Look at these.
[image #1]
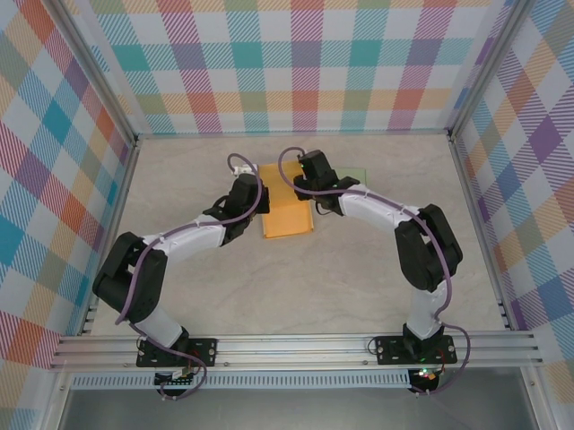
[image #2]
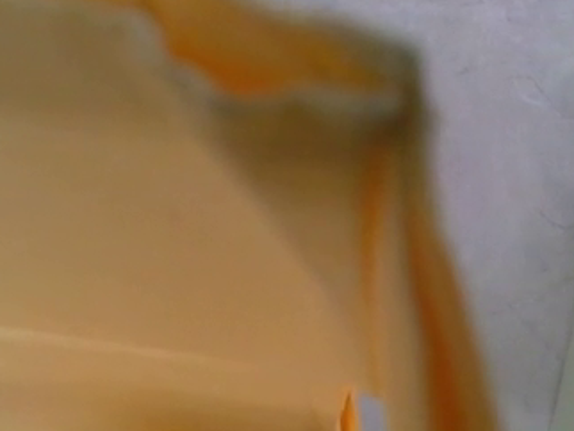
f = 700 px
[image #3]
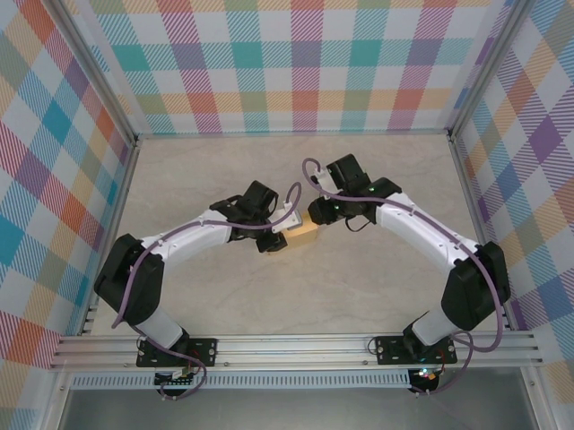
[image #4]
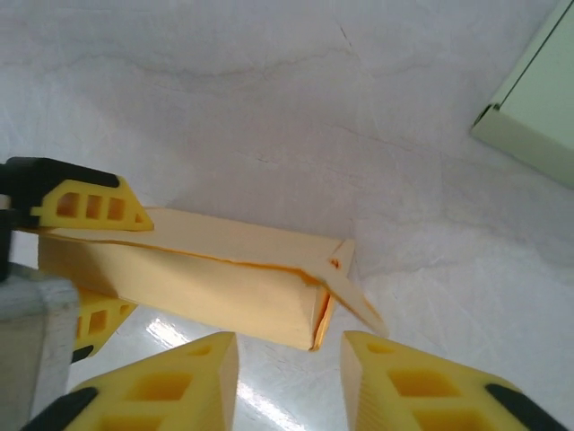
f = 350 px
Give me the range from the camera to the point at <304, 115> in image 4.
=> I'd say 10.5 inches.
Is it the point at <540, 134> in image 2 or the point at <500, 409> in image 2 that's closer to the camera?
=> The closer one is the point at <500, 409> in image 2.
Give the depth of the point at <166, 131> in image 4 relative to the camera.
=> It's 11.5 inches away.
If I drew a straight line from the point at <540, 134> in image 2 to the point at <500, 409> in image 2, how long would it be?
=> Roughly 3.6 inches in a straight line.
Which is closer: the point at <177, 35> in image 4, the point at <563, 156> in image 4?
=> The point at <563, 156> in image 4, I think.
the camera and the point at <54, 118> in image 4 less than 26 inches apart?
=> Yes
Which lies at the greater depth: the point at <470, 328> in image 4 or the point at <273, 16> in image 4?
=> The point at <273, 16> in image 4 is more distant.
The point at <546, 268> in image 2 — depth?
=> 8.6 inches, roughly.
